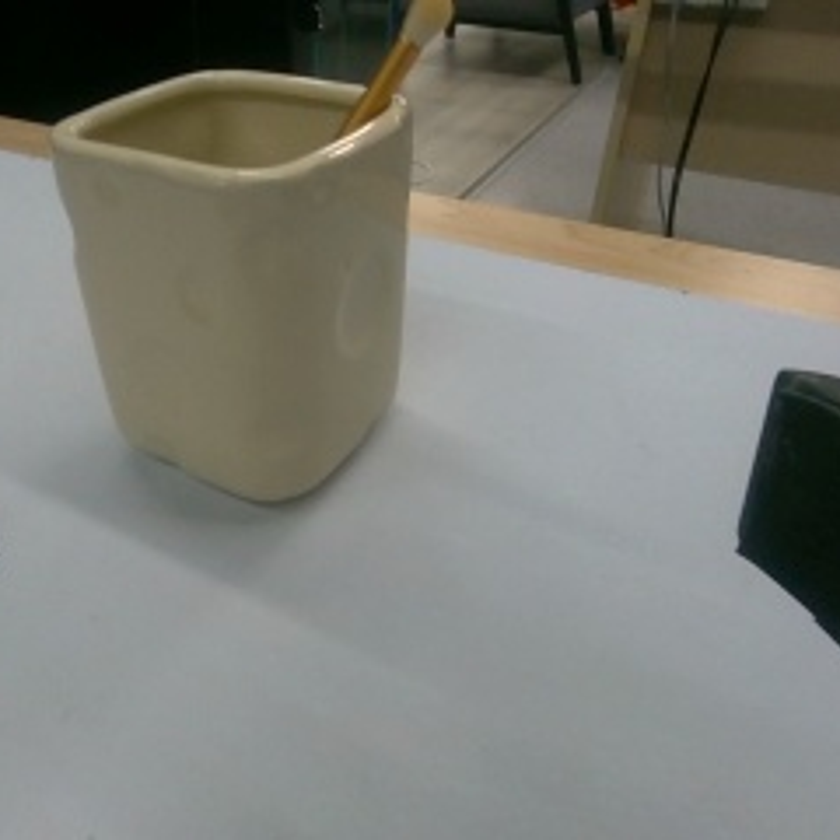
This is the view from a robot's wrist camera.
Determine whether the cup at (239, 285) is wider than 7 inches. No.
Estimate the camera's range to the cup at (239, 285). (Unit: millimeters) Approx. 187 millimeters.
